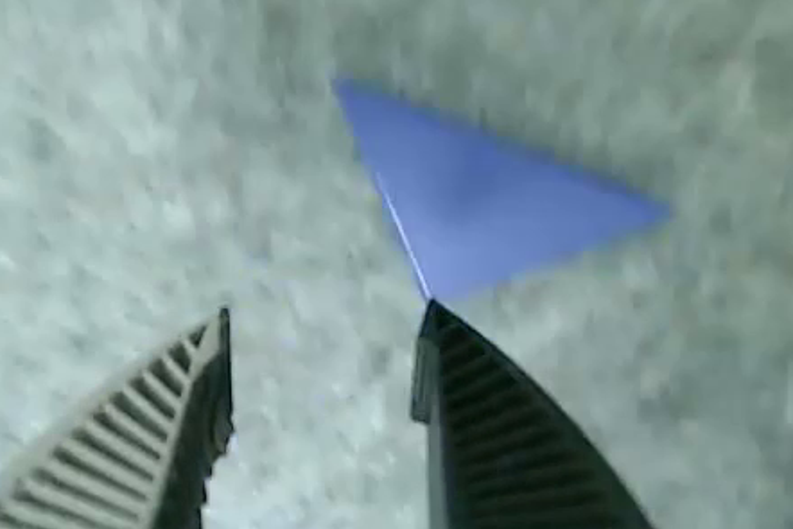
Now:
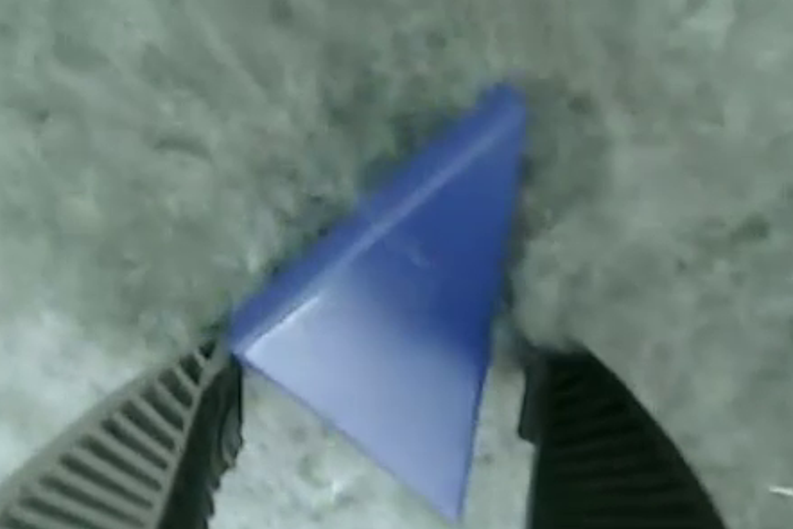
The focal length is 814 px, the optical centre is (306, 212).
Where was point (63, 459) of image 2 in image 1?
on the gripper
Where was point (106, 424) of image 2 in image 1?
on the gripper
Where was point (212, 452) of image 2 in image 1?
on the gripper
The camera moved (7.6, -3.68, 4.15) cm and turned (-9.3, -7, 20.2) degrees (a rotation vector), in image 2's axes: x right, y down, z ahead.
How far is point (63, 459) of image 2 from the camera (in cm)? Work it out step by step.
In image 1: it moves with the camera, so can't triangulate
Depth ≈ 9.1 cm
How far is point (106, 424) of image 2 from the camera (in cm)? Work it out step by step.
In image 1: it moves with the camera, so can't triangulate
Depth ≈ 9.7 cm
